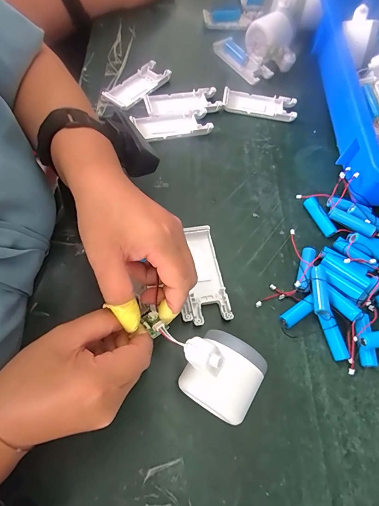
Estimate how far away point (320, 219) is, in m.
0.35
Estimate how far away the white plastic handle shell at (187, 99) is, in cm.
43.5
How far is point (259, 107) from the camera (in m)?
0.44
